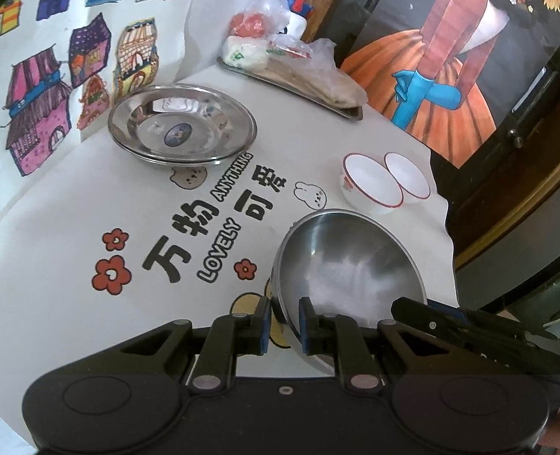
Q1. Distance of the spot at (x=474, y=232) from the lens (cm)?
A1. 86.7 centimeters

Q2. Give me the depth of the spot at (x=141, y=91). Measure in cm.
A2. 26.4 centimeters

Q3. Can you see whether the spot at (x=379, y=36) or the spot at (x=125, y=50) is farther from the camera?
A3. the spot at (x=379, y=36)

Q4. How far off is the spot at (x=119, y=194) from whoever took this picture (cm)?
A4. 21.1 centimeters

Q5. What depth would a depth sensor at the camera report for the spot at (x=347, y=235) (cm)?
A5. 21.2 centimeters

Q6. Please report the distance between the lens and the spot at (x=114, y=234). Measure in cm.
A6. 18.8 centimeters

